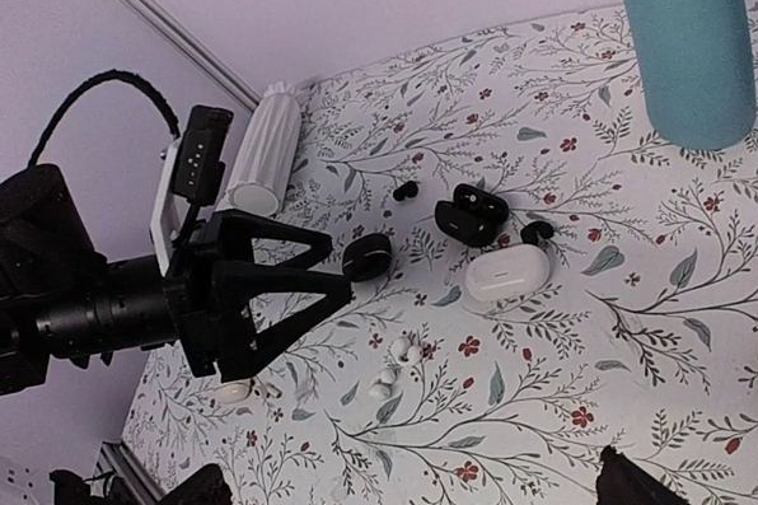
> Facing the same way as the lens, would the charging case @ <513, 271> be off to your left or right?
Right.
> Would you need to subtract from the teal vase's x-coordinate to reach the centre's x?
Yes.
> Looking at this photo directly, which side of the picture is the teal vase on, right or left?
Right.
